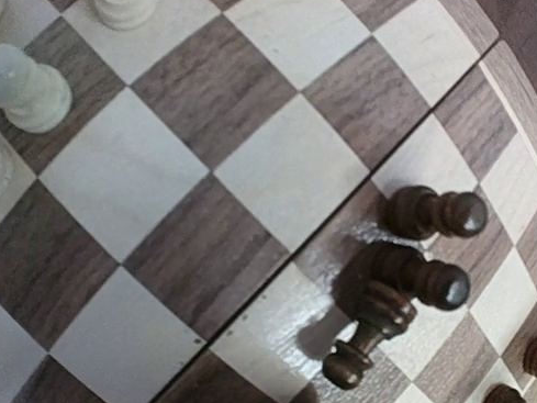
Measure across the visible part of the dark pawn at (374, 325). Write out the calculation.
True size ≈ 2.7 cm
Opposite edges: (335, 384), (397, 292)
Size in pixels = √((397 − 335)² + (384 − 292)²) = 111 px
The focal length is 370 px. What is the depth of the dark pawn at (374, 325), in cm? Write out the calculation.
Distance = focal length × true size / size in pixels = 370 × 2.7 / 111 = 9.0 cm
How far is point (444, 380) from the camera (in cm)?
11.4
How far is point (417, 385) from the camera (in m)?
0.110
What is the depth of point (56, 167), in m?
0.073
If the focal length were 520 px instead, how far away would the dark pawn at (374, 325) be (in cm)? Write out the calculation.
Distance = focal length × true size / size in pixels = 520 × 2.7 / 111 = 12.6 cm
